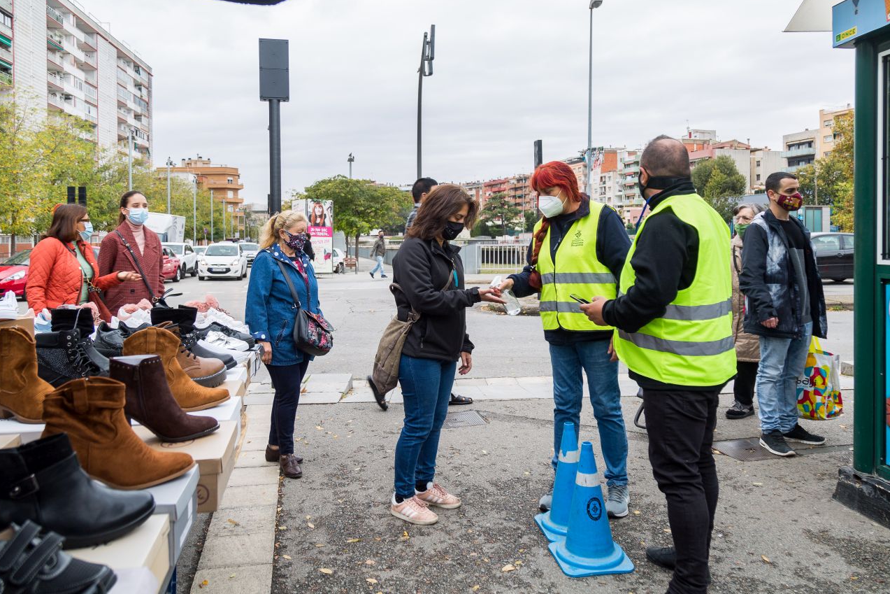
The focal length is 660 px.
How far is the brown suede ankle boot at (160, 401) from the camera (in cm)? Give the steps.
Opposite edges: (115, 357), (192, 440)
True size ≈ 38.9 cm
Apparent size = √((192 − 115)² + (440 − 357)²) = 113 px
Depth = focal length × true size ÷ apparent size = 660 × 38.9 ÷ 113 = 227.2 cm
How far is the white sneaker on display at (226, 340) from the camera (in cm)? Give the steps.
Opposite edges: (206, 335), (248, 347)
True size ≈ 26.4 cm
Apparent size = √((248 − 206)² + (347 − 335)²) = 44 px
Depth = focal length × true size ÷ apparent size = 660 × 26.4 ÷ 44 = 396.0 cm
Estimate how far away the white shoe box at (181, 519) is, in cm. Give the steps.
Opposite edges: (155, 485), (176, 565)
True size ≈ 23.5 cm
Apparent size = √((176 − 155)² + (565 − 485)²) = 83 px
Depth = focal length × true size ÷ apparent size = 660 × 23.5 ÷ 83 = 186.9 cm
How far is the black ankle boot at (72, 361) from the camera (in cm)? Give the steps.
Opposite edges: (37, 359), (108, 359)
True size ≈ 29.3 cm
Apparent size = 108 − 37 = 71 px
Depth = focal length × true size ÷ apparent size = 660 × 29.3 ÷ 71 = 272.4 cm
